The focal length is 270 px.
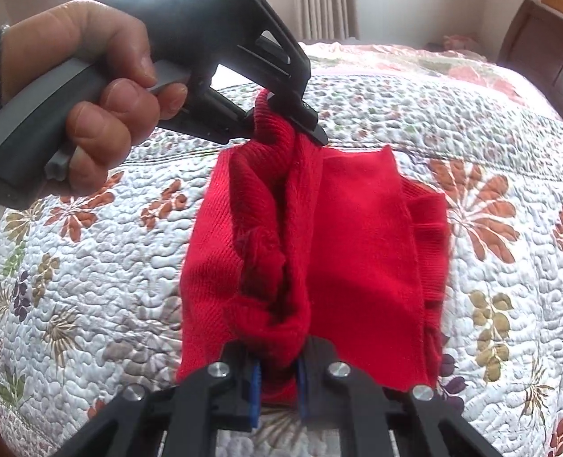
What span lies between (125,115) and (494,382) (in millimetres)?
336

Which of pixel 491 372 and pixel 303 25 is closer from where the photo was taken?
pixel 491 372

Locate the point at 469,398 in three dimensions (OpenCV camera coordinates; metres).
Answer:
(0.175, 0.151, 0.169)

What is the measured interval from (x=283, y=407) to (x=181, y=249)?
207 mm

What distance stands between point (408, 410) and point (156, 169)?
0.439 meters

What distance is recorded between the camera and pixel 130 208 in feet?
1.201

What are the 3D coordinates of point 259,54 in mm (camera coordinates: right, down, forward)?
(-12, -102, 135)

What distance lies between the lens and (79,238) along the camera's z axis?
34.7 cm

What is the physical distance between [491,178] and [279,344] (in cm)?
37.2

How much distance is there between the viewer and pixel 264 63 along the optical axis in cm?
14.1

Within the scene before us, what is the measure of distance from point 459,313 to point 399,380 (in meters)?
0.094

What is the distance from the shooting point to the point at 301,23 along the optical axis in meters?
1.320

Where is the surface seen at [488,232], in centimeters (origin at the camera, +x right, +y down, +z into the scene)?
(24.3, -0.1, 25.2)

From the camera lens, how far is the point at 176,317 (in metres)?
0.262

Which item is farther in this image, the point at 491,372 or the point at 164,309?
the point at 164,309

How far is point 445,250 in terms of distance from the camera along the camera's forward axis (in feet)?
0.790

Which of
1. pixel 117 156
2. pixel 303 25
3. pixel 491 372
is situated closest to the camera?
pixel 117 156

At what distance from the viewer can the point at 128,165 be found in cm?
41.3

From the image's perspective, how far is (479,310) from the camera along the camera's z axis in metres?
0.213

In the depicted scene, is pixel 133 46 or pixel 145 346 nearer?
pixel 133 46

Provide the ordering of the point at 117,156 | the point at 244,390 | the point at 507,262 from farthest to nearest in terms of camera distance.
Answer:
the point at 507,262
the point at 117,156
the point at 244,390

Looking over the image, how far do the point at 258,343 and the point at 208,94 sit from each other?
0.537ft

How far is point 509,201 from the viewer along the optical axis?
0.897 ft
